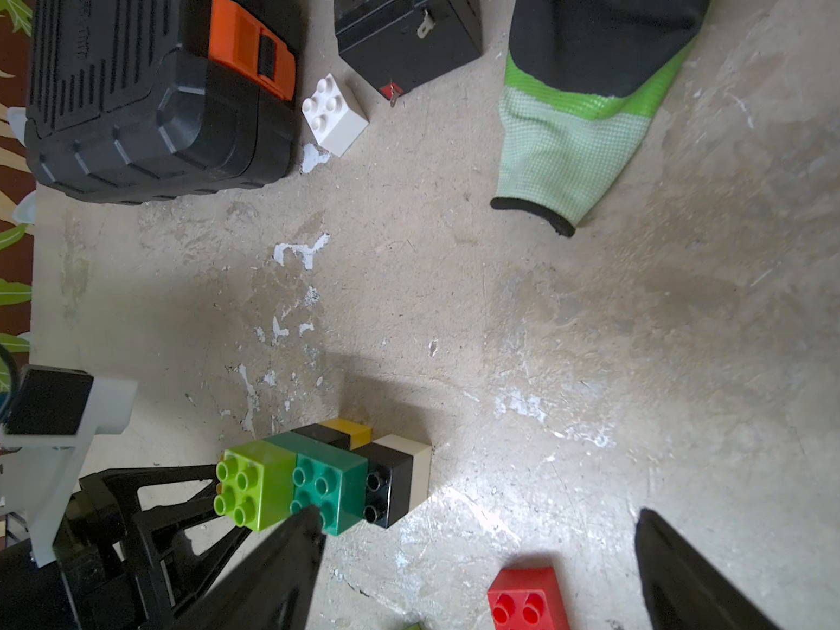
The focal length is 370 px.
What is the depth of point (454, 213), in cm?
22.2
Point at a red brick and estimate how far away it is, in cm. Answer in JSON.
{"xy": [528, 610], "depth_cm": 17.8}
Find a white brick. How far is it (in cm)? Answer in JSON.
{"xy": [334, 112], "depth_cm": 23.8}
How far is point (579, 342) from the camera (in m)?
0.188
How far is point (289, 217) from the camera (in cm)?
28.6
